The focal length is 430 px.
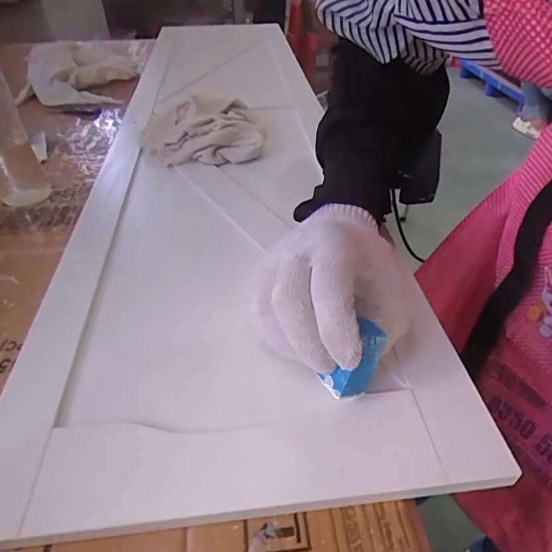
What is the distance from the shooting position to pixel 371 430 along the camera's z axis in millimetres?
250

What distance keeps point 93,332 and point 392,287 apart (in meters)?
0.22

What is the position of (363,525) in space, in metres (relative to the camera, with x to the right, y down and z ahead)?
(0.046, 0.129, 0.221)

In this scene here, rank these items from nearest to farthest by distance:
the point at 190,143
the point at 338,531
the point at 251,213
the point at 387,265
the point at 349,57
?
1. the point at 338,531
2. the point at 387,265
3. the point at 349,57
4. the point at 251,213
5. the point at 190,143

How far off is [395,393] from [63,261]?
0.30m

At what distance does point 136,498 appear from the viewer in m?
0.23

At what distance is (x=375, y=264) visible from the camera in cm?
27.9

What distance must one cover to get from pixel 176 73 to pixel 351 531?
790 millimetres

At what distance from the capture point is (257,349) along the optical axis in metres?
0.29

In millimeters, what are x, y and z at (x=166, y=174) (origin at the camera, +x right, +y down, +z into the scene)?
(-128, -119, 499)

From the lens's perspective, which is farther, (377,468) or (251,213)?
(251,213)

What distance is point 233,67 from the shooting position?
845mm

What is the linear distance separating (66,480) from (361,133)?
1.077 ft

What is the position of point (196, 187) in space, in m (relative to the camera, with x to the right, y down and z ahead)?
(-0.089, -0.099, 0.477)

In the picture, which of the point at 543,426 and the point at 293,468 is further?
the point at 543,426

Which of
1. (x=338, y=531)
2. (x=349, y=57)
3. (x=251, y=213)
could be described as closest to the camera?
(x=338, y=531)

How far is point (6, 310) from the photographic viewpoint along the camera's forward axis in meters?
0.35

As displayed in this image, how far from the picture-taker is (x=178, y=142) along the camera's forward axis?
50.7 cm

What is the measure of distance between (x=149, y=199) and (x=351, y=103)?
232 millimetres

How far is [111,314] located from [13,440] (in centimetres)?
11.1

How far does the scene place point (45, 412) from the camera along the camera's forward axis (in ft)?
0.87

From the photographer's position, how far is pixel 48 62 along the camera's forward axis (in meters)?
0.72

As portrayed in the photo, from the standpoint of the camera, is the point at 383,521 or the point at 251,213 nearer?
the point at 383,521
